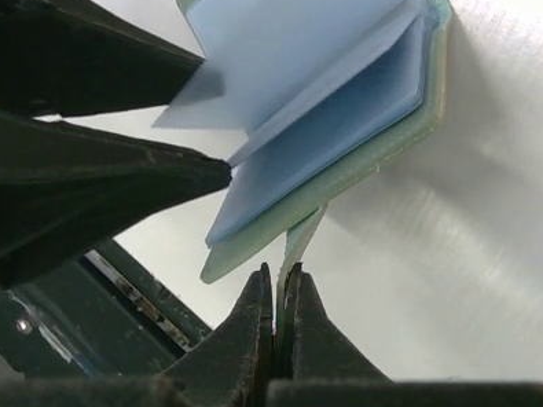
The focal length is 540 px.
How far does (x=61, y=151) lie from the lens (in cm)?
13.5

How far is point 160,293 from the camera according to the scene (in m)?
0.322

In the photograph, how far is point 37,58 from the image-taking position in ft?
0.551

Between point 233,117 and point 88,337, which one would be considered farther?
point 88,337

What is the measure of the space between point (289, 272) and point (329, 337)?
43 millimetres

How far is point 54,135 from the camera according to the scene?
13.6 centimetres

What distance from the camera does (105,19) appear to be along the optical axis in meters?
0.168

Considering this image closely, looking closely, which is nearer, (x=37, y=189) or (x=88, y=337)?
(x=37, y=189)

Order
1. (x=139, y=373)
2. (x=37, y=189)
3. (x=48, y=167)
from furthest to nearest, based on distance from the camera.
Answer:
(x=139, y=373) → (x=37, y=189) → (x=48, y=167)

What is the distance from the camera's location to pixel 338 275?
23.4cm

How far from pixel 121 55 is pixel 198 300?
0.147m

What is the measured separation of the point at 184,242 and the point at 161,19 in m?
0.112

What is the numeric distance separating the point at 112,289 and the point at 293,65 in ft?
0.628

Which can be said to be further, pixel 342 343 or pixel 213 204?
pixel 213 204

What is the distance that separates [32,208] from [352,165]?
0.090m

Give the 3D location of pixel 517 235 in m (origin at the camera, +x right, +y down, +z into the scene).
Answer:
(0.088, 0.012, 0.188)

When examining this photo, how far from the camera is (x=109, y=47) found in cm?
17.1

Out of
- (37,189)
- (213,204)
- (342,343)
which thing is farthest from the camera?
(213,204)

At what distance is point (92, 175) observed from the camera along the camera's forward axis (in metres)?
0.142

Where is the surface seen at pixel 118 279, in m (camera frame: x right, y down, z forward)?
(-0.093, 0.047, 0.335)

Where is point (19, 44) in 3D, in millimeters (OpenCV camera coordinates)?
(-73, -46, 162)

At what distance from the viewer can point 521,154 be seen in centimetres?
18.3

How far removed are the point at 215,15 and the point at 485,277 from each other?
0.519 ft
